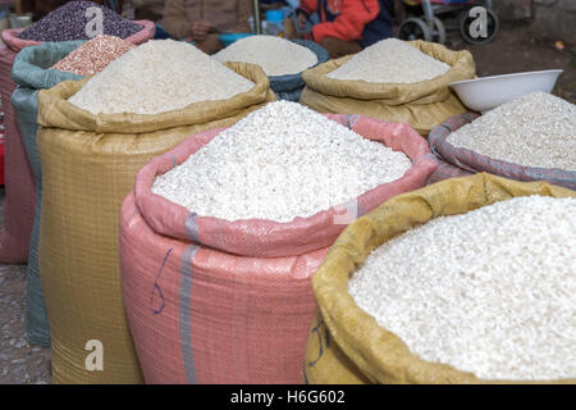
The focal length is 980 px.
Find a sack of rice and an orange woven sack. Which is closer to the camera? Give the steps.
Sack of rice: at (109, 177), depth ≈ 190.5 cm
Orange woven sack: at (234, 273), depth ≈ 152.1 cm
Compare the depths: 152.1 < 190.5
Answer: orange woven sack
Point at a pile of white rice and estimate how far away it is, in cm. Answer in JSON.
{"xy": [280, 168], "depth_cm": 166.7}
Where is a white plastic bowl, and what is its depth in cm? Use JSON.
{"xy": [503, 87], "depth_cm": 210.8}
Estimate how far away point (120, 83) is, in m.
2.005
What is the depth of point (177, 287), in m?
1.579
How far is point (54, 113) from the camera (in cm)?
195.5
